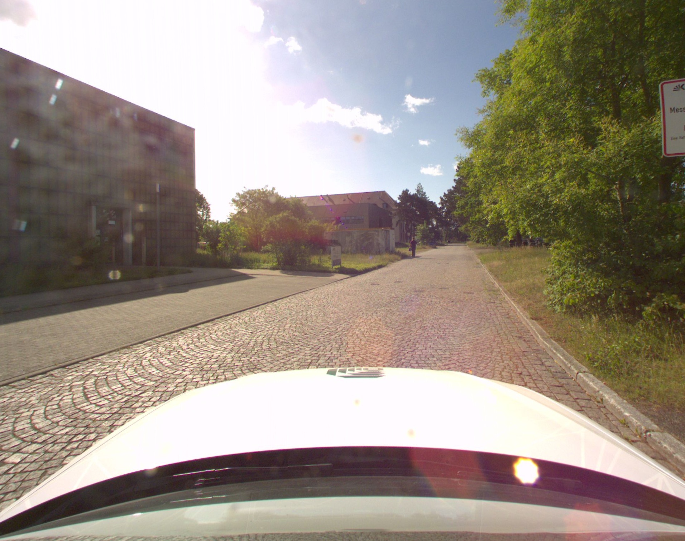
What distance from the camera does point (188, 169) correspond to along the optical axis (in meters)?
26.0

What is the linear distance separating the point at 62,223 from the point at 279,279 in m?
12.9

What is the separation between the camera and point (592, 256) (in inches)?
274

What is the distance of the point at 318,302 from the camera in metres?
8.68

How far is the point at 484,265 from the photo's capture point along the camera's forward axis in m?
18.6

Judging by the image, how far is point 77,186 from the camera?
18.7 meters

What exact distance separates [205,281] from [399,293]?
24.6 ft

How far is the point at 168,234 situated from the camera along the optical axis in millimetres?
24588

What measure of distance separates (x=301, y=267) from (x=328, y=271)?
1681 mm

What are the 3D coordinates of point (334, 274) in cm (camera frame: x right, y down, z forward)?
(-33, 15, 1593)

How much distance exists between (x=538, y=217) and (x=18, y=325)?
9.49 meters

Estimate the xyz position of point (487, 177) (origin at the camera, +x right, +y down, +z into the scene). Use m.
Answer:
(3.09, -1.96, 7.18)

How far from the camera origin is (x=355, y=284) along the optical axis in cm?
1237

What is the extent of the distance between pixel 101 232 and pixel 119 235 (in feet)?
3.48

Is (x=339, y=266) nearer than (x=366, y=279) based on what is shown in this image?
No

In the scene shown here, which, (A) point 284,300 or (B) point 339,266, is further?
(B) point 339,266

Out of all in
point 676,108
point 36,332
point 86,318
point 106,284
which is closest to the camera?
point 676,108

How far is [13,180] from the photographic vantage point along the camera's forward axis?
16.1 meters

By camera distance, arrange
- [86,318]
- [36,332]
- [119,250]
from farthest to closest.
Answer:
[119,250]
[86,318]
[36,332]

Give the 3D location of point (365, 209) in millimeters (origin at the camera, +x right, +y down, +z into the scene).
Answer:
(5396, -13768, 77198)

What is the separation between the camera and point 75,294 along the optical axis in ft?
31.4

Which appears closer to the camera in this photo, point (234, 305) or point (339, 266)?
point (234, 305)

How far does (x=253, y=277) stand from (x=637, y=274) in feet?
40.4
